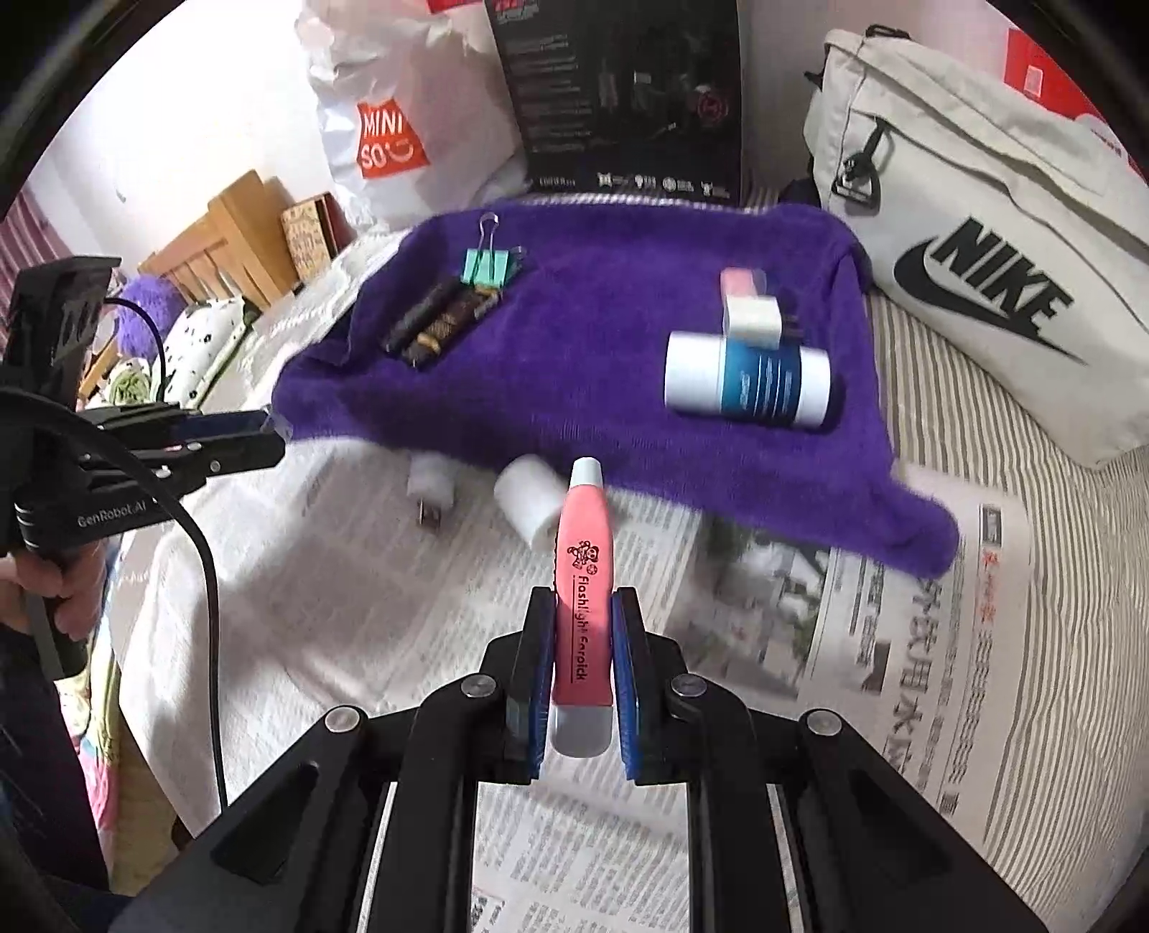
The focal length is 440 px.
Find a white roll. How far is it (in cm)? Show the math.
Pixel: (528, 490)
Edges: (511, 525), (561, 479)
Size in the image = sqrt((561 - 511)^2 + (525 - 479)^2) = 68 px
Physical size ≈ 2.8 cm
Depth = focal length * physical size / size in the image = 440 * 2.8 / 68 = 18.1 cm
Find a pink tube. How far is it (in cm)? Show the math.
Pixel: (584, 555)
Edges: (557, 607), (609, 608)
Size in the image = sqrt((609 - 557)^2 + (608 - 607)^2) = 52 px
Physical size ≈ 1.4 cm
Depth = focal length * physical size / size in the image = 440 * 1.4 / 52 = 11.8 cm
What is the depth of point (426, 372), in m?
0.26
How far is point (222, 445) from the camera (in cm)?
14.9
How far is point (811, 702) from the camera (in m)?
0.14
